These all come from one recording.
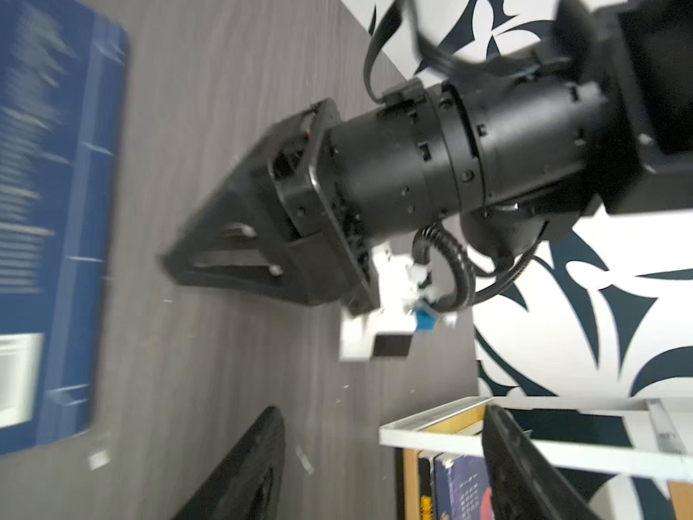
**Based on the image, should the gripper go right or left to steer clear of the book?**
right

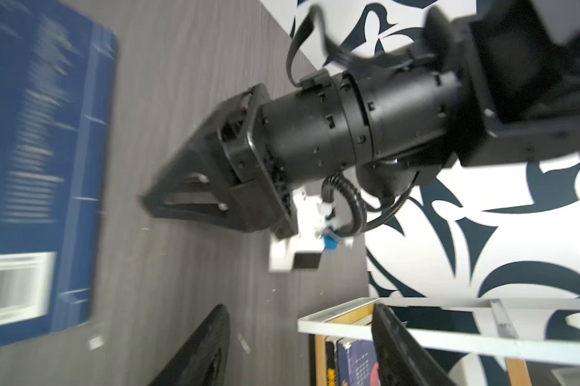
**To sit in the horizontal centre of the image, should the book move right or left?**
right

